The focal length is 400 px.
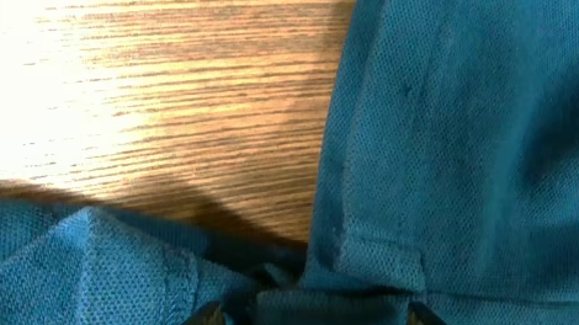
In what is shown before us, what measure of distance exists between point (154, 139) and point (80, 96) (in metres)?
0.022

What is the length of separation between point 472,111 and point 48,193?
125 millimetres

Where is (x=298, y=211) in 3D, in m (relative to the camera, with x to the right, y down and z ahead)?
(0.003, 0.016, 0.131)

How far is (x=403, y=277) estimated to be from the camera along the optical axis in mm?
106

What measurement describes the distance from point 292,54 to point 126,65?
47 millimetres

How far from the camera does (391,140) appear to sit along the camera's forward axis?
0.351 feet

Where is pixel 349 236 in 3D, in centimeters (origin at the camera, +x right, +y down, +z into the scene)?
(1.6, 1.9, 10.3)

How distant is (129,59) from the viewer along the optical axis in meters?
0.114

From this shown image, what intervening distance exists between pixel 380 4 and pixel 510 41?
0.140 ft

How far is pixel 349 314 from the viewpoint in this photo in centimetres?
10.1

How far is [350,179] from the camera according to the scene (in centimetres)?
10.4

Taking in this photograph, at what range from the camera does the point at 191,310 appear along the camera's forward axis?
0.100 meters

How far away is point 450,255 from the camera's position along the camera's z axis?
0.365 ft

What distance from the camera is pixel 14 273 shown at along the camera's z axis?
0.097 m

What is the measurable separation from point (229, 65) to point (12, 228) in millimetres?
69

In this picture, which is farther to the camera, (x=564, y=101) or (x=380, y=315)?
(x=564, y=101)

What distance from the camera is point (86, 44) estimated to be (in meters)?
0.112

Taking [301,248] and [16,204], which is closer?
[16,204]

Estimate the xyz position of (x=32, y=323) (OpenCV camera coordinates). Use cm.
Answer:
(-6.0, 3.8, 9.6)

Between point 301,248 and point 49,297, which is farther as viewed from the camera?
point 301,248
